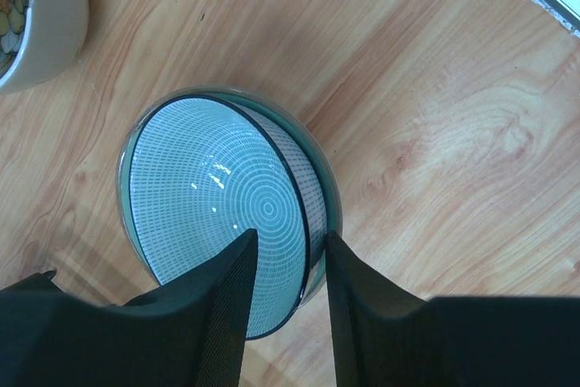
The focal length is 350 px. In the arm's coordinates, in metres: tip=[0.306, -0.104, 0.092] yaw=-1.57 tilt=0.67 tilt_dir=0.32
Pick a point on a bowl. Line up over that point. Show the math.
Bowl: at (218, 176)
Spot straight below the gripper: (300, 224)
Gap right in the picture: about -0.046 m
Gap up in the picture: about 0.019 m
Picture right, in the arm's axes = (cos(yaw), sin(yaw)) = (cos(-1.57), sin(-1.57)) = (0.001, -1.000)
Picture up, in the arm's axes = (-sin(yaw), cos(yaw)) = (1.000, 0.001)
Move = gap right * picture right + gap up * picture up = -0.046 * (0.001, -1.000) + 0.019 * (1.000, 0.001) = (0.019, 0.046) m
Goal = tip + move = (0.306, -0.104) + (0.019, 0.046) = (0.325, -0.058) m
Length of the move = sqrt(0.019^2 + 0.046^2) = 0.050 m
Already lined up (within 0.02 m)? 0.050 >= 0.02, so no
